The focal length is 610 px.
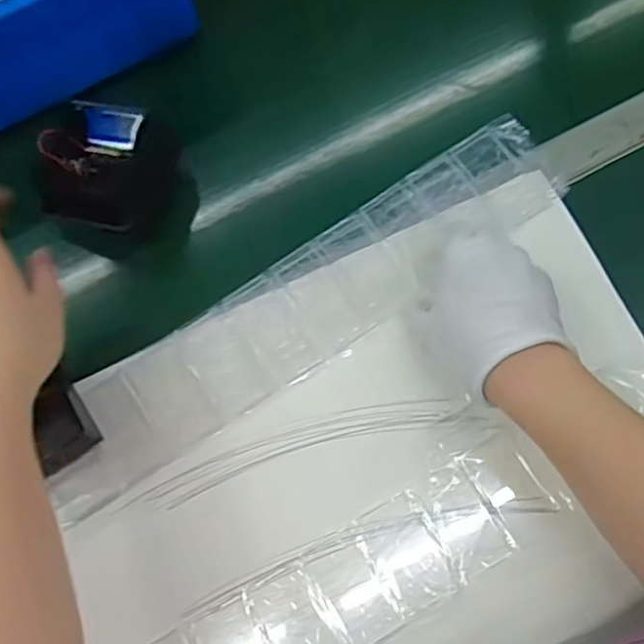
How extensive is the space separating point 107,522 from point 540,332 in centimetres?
32.5

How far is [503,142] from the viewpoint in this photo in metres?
0.543

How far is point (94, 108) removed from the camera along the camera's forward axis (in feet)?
1.902

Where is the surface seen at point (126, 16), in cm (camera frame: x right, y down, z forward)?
(-14.9, -22.8, 57.4)

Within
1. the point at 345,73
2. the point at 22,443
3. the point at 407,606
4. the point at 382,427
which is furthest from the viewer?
the point at 345,73

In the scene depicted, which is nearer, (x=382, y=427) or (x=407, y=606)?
(x=407, y=606)

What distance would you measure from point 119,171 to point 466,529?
0.418 meters

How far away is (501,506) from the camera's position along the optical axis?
0.433 meters

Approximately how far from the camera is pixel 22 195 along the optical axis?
1.806 feet

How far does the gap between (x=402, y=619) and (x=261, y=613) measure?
101 mm

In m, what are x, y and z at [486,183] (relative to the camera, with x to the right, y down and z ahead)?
(0.138, -0.106, 0.529)

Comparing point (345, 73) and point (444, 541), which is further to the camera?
point (345, 73)

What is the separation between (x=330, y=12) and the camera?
74.3 cm

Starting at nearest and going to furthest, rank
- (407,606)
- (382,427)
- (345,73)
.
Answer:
(407,606) → (382,427) → (345,73)

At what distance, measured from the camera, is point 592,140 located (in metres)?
0.535

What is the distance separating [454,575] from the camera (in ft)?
1.312

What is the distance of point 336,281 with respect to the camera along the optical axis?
19.90 inches

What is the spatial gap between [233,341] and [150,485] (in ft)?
0.412

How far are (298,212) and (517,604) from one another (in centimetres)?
40.7

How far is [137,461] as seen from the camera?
45.7 centimetres

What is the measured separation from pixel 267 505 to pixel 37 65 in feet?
1.246

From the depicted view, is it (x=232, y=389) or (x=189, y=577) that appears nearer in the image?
(x=189, y=577)

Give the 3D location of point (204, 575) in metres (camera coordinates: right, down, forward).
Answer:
(-0.085, 0.185, 0.423)
